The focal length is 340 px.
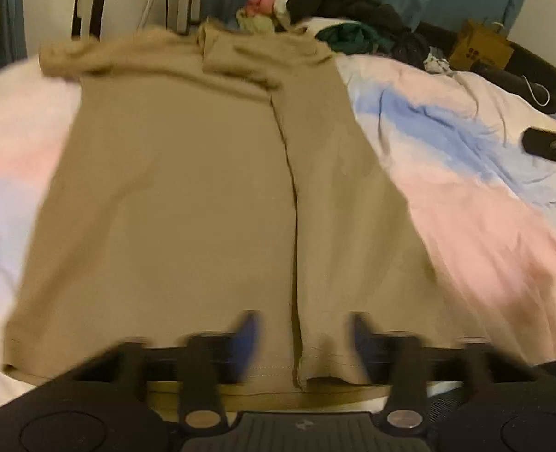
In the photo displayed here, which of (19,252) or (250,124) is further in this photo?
(250,124)

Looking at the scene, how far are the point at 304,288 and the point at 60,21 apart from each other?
6.019ft

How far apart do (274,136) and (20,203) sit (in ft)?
0.883

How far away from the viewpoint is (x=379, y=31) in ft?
3.603

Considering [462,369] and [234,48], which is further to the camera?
[234,48]

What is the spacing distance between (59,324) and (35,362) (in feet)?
0.109

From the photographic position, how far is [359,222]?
0.934 feet

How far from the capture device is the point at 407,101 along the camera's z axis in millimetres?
523

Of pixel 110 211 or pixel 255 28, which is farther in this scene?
pixel 255 28

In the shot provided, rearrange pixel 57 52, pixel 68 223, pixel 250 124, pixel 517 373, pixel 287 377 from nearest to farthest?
pixel 517 373 < pixel 287 377 < pixel 68 223 < pixel 250 124 < pixel 57 52

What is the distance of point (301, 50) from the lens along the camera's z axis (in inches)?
20.31

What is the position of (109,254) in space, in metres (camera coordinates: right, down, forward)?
(-0.127, 0.020, 0.236)

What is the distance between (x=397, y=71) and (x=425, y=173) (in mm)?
325

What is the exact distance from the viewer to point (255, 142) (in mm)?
352

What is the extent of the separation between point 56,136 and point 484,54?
68.09 inches

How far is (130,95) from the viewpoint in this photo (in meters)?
0.385

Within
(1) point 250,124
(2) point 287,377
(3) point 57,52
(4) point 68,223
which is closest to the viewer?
(2) point 287,377

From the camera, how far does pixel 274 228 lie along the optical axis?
0.276m

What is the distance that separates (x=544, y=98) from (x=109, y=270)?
1.539 m

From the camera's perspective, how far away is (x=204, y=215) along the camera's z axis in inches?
10.85

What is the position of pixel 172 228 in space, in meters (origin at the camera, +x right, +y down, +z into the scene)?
(-0.083, 0.002, 0.262)

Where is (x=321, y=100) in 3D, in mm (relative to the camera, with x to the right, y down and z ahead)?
(55, -167, 434)

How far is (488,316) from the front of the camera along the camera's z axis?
253mm
